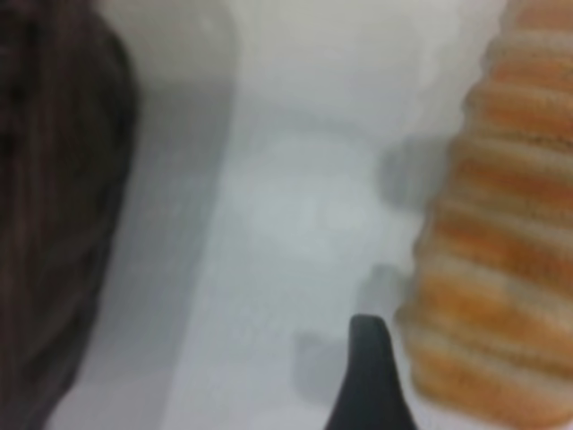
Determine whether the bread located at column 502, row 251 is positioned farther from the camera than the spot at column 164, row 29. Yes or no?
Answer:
no
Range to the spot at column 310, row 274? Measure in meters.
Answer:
About 0.202 m from the camera.
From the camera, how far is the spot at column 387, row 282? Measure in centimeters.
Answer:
About 19.8 cm.
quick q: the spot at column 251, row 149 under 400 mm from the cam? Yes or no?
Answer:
yes
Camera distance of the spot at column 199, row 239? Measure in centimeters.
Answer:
20.9 cm.
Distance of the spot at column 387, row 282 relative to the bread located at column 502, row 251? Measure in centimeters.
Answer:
That's roughly 5.1 cm.
